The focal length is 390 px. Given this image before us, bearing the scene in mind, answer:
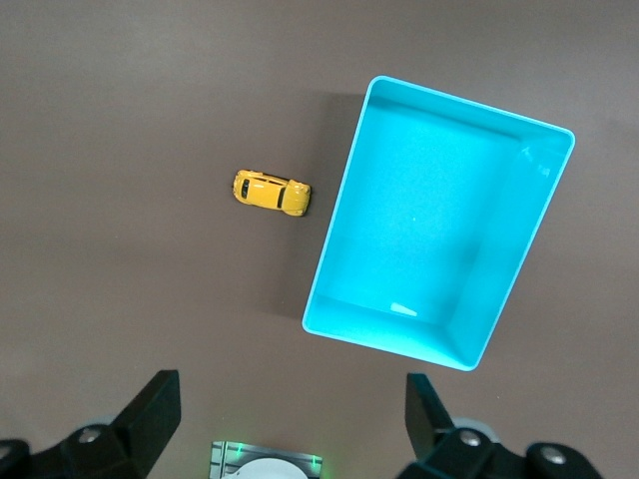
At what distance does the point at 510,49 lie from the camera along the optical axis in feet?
1.605

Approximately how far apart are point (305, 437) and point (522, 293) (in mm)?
431

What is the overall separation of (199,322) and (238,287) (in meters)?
0.088

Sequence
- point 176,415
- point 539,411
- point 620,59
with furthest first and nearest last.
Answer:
point 539,411 → point 620,59 → point 176,415

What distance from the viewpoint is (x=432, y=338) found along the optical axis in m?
0.546

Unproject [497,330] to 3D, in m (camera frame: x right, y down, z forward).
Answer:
(0.276, 0.141, 0.602)

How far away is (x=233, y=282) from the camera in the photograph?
58.6 centimetres

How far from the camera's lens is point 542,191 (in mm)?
436

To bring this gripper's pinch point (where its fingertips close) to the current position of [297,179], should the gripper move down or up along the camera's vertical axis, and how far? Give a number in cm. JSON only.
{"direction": "up", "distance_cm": 14.7}

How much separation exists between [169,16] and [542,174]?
0.497m

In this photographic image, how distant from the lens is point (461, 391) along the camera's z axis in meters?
0.633

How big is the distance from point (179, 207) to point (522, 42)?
1.668 ft

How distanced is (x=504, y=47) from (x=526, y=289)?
0.343 meters

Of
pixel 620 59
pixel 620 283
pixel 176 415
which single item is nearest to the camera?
pixel 176 415

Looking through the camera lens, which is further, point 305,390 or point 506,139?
point 305,390

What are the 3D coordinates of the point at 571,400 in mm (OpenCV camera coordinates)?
(415, 265, 635)

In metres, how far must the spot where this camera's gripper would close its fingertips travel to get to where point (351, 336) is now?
0.335

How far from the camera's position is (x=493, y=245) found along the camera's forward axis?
0.514 metres

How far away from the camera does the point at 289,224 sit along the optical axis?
22.04 inches

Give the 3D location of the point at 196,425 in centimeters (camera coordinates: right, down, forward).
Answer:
(-21.6, 31.8, 66.2)

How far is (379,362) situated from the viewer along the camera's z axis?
62.1 centimetres

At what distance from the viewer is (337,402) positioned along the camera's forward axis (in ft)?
2.110

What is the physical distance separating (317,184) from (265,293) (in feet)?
0.608

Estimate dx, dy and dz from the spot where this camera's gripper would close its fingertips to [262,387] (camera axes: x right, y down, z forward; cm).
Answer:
(-8.8, 18.3, 47.3)

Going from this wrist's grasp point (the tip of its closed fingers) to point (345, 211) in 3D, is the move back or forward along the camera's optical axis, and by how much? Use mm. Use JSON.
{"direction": "forward", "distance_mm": 390}

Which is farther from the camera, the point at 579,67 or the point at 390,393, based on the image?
the point at 390,393

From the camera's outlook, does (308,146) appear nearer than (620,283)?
Yes
